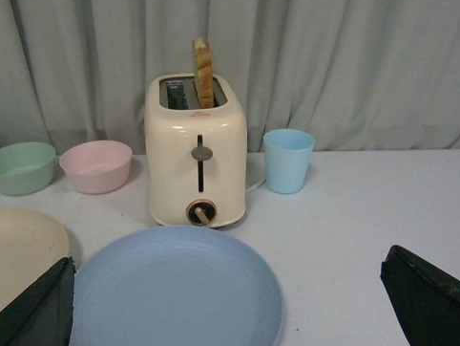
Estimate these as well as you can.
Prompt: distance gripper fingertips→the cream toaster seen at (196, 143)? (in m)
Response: 0.354 m

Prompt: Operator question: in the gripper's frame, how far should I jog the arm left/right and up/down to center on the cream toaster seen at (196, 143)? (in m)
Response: right: 0.007 m and down: 0.124 m

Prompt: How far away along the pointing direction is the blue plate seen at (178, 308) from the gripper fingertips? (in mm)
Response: 205 mm

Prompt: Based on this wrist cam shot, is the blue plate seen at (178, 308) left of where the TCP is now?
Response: yes

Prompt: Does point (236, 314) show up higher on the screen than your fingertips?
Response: no

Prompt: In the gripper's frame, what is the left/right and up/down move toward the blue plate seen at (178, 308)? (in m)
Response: left: 0.013 m and down: 0.259 m

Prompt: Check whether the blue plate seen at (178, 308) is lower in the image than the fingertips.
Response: yes

